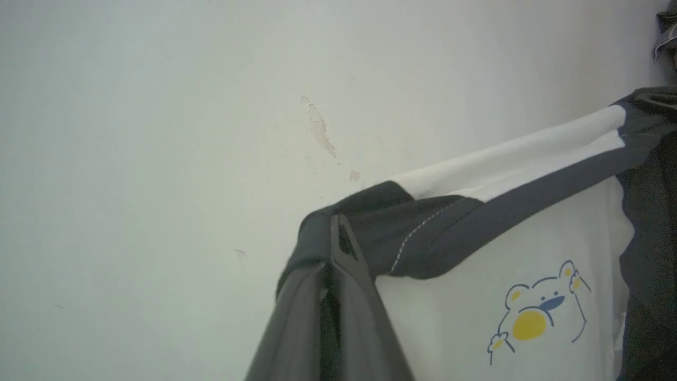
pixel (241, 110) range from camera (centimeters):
30.8
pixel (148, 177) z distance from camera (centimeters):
28.8
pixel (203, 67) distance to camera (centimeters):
30.2
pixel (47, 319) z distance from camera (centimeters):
25.8
